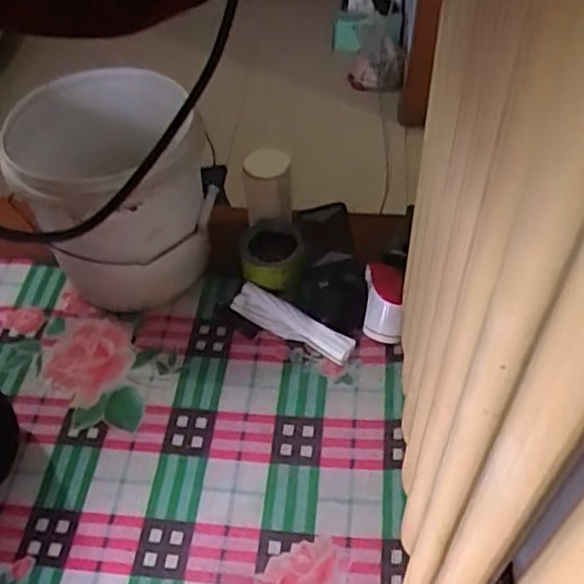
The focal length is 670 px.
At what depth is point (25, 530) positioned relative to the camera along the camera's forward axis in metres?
0.789

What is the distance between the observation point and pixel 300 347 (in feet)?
3.014

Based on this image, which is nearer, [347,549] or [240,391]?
[347,549]

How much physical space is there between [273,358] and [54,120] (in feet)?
1.550

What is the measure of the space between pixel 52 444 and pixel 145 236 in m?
0.290

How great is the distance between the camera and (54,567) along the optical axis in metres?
0.763

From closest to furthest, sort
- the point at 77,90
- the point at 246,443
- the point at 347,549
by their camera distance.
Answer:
the point at 347,549, the point at 246,443, the point at 77,90

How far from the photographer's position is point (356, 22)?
6.979ft

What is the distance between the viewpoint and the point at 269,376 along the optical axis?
0.898 meters

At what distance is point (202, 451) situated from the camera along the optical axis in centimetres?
83.3

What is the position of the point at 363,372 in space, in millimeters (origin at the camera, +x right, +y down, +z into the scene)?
(95, 106, 894)

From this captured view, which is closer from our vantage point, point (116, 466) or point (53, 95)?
point (116, 466)

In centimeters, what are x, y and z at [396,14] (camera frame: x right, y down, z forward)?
(31.2, -82.8, 199.3)

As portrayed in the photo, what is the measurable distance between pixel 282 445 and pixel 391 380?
0.164 m

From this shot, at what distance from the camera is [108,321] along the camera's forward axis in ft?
3.124

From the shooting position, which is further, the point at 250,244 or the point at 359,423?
the point at 250,244

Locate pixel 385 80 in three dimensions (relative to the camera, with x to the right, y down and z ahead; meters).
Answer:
(0.280, -0.633, 2.000)

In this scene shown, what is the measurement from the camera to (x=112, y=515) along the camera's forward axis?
0.790 metres

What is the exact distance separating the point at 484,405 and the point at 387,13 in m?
1.966

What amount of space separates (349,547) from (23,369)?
493mm

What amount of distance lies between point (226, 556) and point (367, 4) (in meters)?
1.804

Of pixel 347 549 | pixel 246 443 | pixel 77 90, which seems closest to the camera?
pixel 347 549

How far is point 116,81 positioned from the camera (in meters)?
0.910
